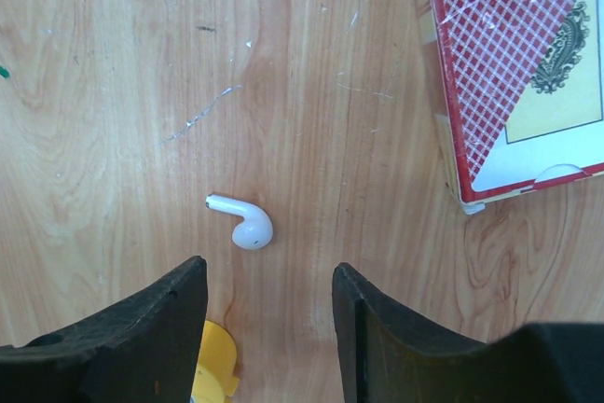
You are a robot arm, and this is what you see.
1. What lateral offset do the fingertips have to make up to be aligned with the red-white box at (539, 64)? [cm] No need to be exact.
Right by 9 centimeters.
2. How far is the red-white box from where the picture was taken? [cm] No need to be exact.
Around 13 centimeters.
